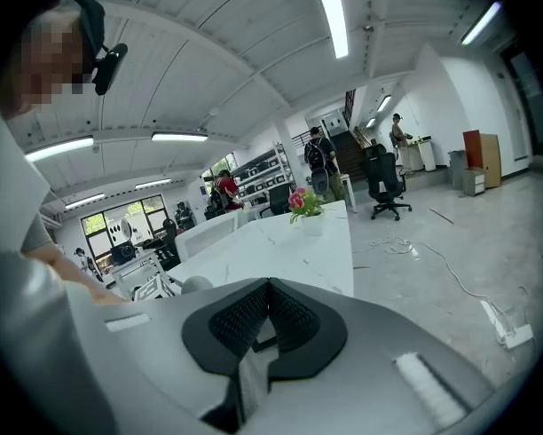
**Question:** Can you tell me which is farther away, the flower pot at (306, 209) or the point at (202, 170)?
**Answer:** the point at (202, 170)

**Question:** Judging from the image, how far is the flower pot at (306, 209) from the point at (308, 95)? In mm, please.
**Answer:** 3584 mm

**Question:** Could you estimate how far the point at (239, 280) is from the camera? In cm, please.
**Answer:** 31.5 cm

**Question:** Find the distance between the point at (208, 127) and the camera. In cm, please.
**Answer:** 262.6 cm

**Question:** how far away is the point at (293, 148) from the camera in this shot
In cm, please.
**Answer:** 312.0 cm

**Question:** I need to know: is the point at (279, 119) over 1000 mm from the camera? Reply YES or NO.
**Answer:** YES

